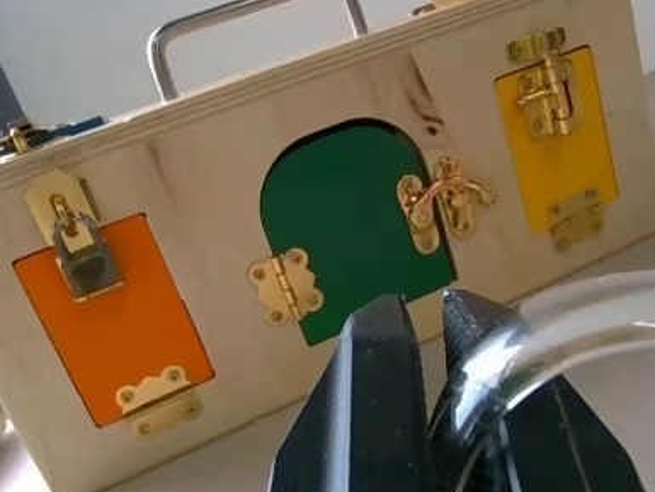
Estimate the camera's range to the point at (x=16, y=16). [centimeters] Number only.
60.2
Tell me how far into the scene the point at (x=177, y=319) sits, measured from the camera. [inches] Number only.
10.2
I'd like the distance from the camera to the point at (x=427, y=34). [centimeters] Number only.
26.7
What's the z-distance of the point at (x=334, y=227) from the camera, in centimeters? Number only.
27.0
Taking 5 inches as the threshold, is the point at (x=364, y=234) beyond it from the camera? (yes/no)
Yes.
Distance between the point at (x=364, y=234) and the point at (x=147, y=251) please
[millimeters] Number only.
86
